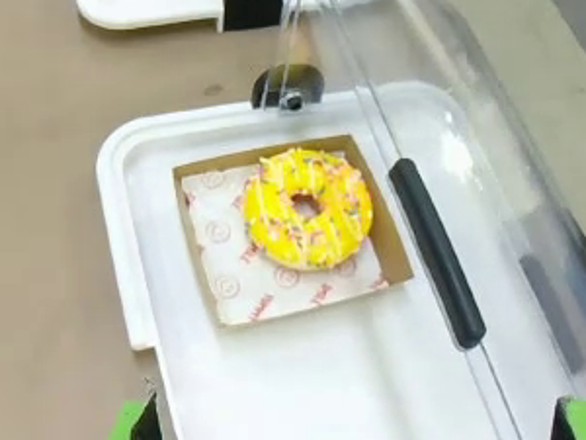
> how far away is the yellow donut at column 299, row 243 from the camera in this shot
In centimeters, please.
From where the picture was taken, the yellow donut at column 299, row 243 is about 49.0 centimeters away.
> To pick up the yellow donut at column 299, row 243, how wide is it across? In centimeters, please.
From the image, the width of the yellow donut at column 299, row 243 is estimated at 9.3 centimeters.
